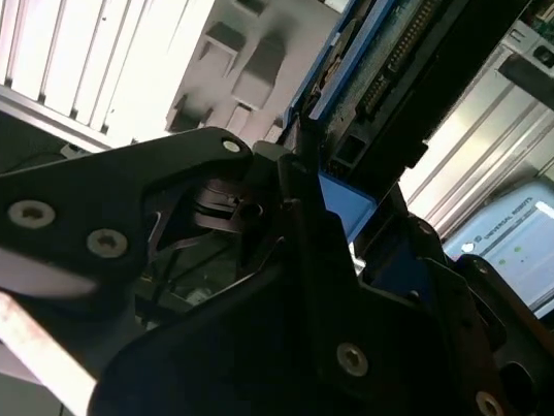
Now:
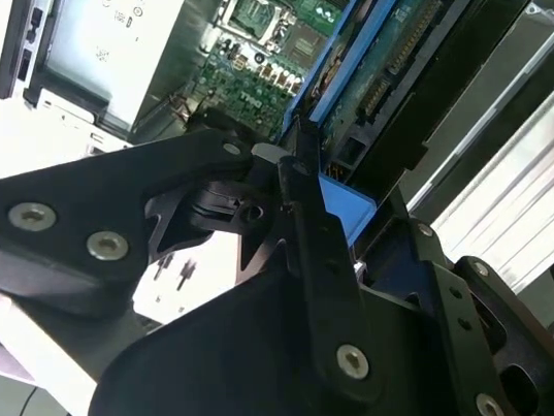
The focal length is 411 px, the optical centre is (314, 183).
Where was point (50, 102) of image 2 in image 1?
out of view
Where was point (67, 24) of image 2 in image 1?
out of view
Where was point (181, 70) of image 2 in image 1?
out of view
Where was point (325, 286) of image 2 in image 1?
on the gripper
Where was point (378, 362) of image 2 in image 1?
on the gripper
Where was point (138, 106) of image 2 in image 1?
out of view
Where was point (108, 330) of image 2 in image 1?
on the gripper
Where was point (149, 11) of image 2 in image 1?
out of view
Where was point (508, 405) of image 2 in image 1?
on the gripper
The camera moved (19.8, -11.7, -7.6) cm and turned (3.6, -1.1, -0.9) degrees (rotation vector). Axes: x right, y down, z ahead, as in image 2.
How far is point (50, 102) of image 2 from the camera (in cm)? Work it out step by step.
Same point in image 1: out of view, so can't triangulate
Depth by eye ≈ 32.1 cm
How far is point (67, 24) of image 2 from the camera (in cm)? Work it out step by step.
Same point in image 1: out of view, so can't triangulate
Depth by eye ≈ 30.3 cm
